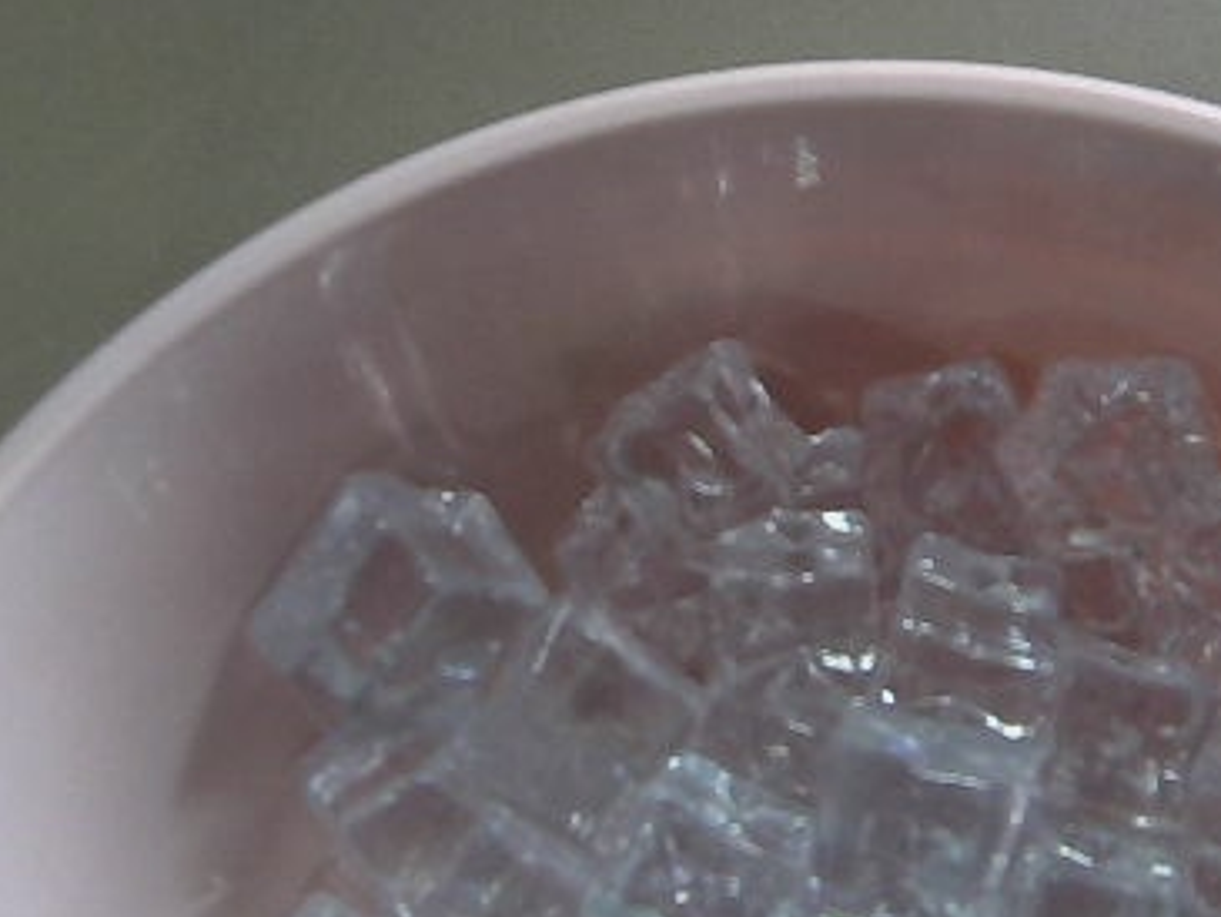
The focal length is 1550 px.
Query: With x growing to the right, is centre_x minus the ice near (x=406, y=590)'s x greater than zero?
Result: yes
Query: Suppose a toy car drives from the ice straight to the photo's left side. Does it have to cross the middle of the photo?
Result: no
